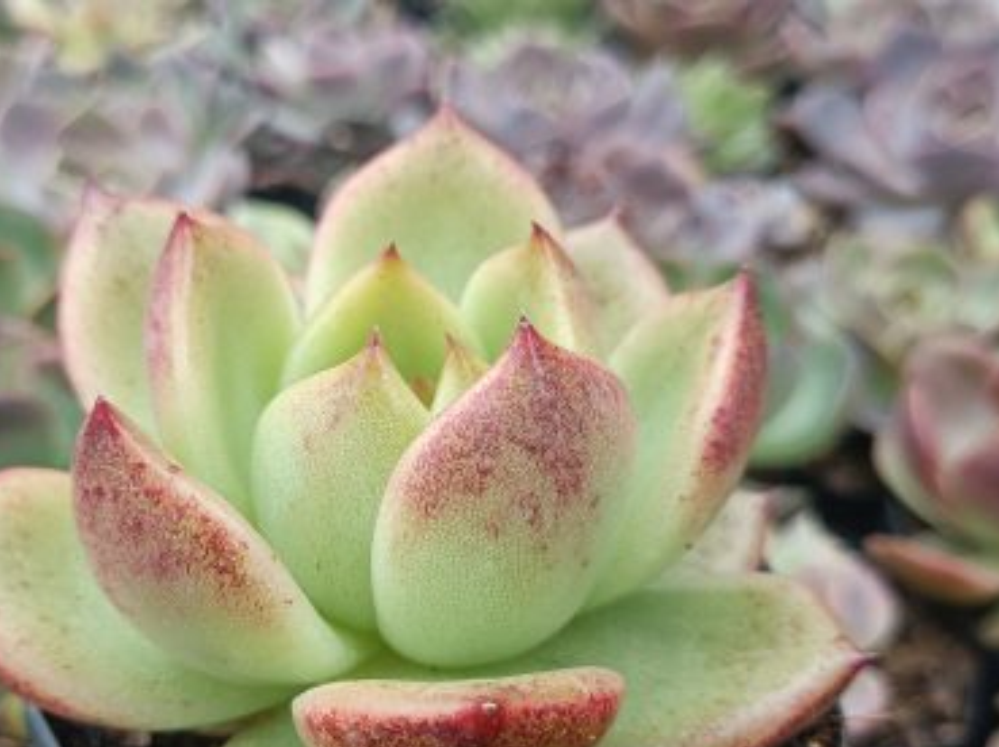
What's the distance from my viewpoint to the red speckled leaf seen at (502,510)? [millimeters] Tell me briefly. Close to 220 mm.
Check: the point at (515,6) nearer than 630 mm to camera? Yes
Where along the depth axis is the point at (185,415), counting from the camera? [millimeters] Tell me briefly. Looks like 236 mm.
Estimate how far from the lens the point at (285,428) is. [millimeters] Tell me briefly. Approximately 228 mm.
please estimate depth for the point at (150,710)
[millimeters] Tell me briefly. 232 mm, roughly.
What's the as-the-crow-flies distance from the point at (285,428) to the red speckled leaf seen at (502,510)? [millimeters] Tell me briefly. The distance is about 26 mm.
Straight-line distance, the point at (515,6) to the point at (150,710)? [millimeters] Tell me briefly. Around 286 mm.
